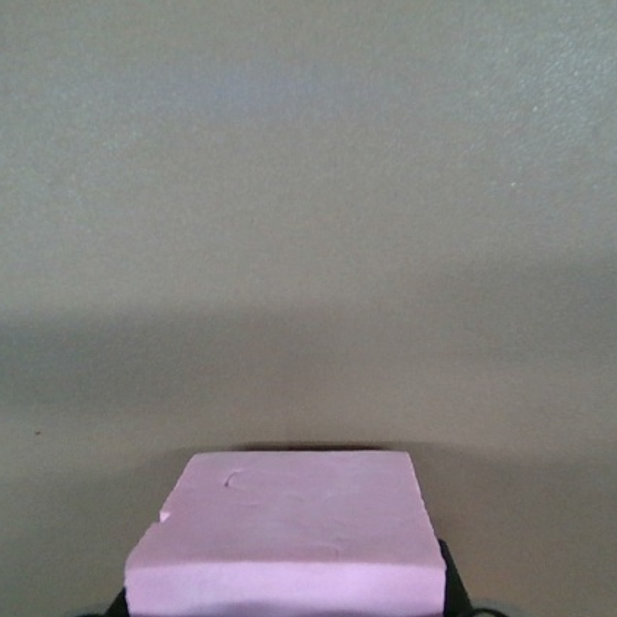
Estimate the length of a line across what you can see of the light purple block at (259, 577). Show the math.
Real size: about 6.2 cm
Endpoints: (126, 577), (444, 577)
Size in pixels = 444 - 126 = 318 px
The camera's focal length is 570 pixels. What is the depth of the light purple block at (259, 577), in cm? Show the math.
Depth = focal length * real size / size in pixels = 570 * 6.2 / 318 = 11.1 cm
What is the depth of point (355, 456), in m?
0.162
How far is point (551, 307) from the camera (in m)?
0.167
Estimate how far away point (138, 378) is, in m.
0.176
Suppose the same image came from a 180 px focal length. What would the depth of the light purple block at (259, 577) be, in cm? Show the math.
Depth = focal length * real size / size in pixels = 180 * 6.2 / 318 = 3.5 cm
